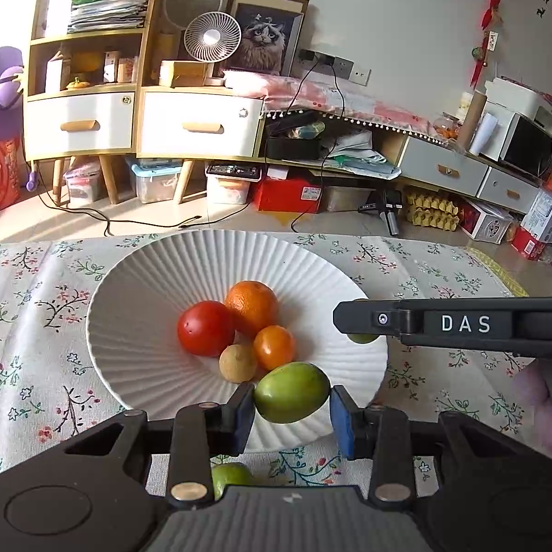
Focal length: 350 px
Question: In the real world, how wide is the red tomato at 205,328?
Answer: Probably around 3.9 centimeters.

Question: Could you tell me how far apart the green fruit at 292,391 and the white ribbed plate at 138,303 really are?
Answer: approx 14.8 centimeters

